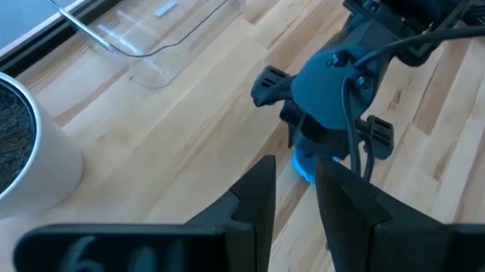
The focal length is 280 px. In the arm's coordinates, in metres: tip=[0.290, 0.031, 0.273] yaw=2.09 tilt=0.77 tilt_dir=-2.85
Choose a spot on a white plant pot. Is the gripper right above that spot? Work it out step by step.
White plant pot: pixel (45, 181)
Going straight down, the gripper lands at: (235, 217)
Gap right in the image ≈ -0.185 m
Gap up in the image ≈ 0.023 m
Image right, in the arm's axes = (cos(yaw), sin(yaw)) = (cos(2.09), sin(2.09)) = (-0.496, 0.868)
Image up, in the arm's axes = (-sin(yaw), cos(yaw)) = (-0.868, -0.496)
Move = gap right × image right + gap up × image up = -0.185 × (-0.496, 0.868) + 0.023 × (-0.868, -0.496) = (0.072, -0.172) m
Target = tip + move = (0.290, 0.031) + (0.072, -0.172) = (0.362, -0.141) m
Length of the move = √(0.072² + (-0.172)²) = 0.186 m
Lined up (within 0.02 m)? 0.186 ≥ 0.02, so no
